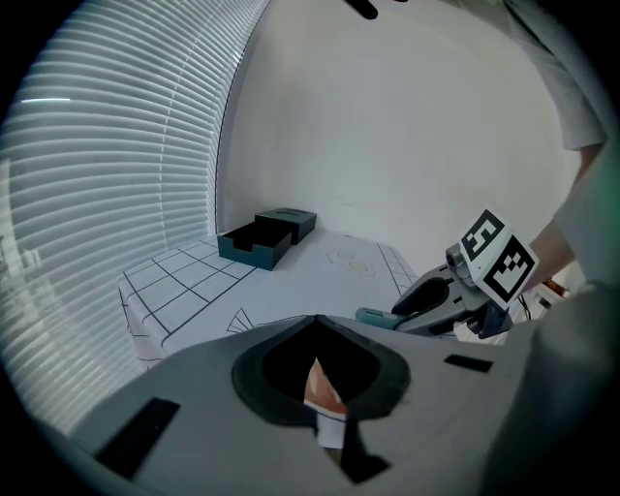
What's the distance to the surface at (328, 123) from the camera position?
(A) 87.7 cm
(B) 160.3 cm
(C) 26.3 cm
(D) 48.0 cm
(D) 48.0 cm
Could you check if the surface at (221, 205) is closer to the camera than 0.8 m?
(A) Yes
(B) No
(A) Yes
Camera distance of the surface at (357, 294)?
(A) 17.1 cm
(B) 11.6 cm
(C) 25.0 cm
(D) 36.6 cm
(C) 25.0 cm
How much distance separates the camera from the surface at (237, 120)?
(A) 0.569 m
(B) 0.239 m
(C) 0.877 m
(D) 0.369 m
(D) 0.369 m
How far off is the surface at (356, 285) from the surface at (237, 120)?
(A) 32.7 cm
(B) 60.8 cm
(B) 60.8 cm
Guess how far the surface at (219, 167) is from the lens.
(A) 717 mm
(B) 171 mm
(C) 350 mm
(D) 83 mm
(C) 350 mm
